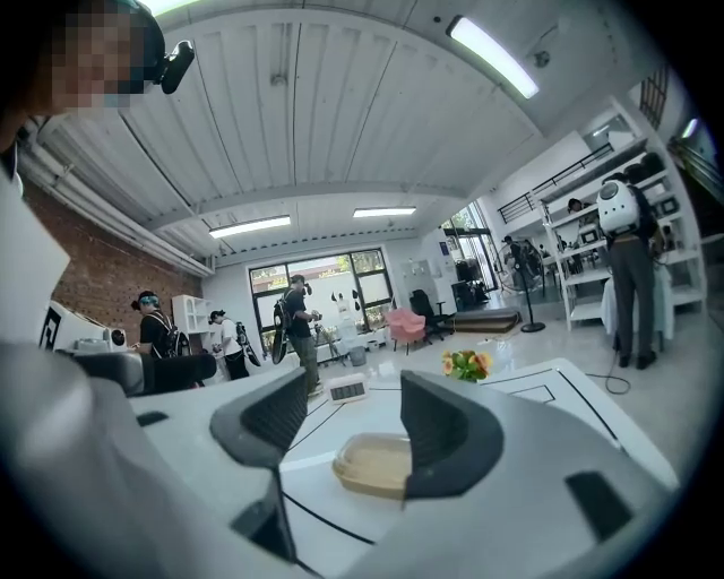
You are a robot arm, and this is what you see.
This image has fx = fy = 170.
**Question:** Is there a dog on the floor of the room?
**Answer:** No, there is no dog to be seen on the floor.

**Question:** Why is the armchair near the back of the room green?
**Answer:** The armchair near the back isn't green; it's pink.

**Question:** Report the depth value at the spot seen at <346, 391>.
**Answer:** 0.50 m

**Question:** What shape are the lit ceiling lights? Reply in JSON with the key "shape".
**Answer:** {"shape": "long rectangle"}

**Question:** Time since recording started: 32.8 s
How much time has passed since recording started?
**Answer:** 32.8 seconds

